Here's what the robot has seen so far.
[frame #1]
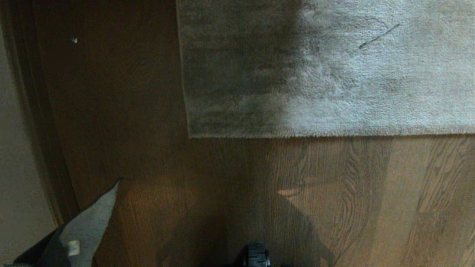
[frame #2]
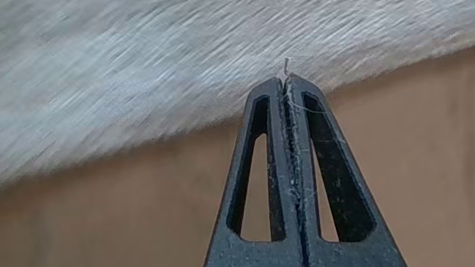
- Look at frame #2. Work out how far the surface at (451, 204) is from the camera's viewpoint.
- 431 mm
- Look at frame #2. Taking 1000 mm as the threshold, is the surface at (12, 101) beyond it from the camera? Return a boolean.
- False
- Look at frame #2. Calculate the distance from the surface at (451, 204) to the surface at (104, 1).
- 357 mm
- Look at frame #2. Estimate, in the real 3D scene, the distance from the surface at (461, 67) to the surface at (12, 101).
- 395 mm
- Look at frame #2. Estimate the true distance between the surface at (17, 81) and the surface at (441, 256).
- 410 mm
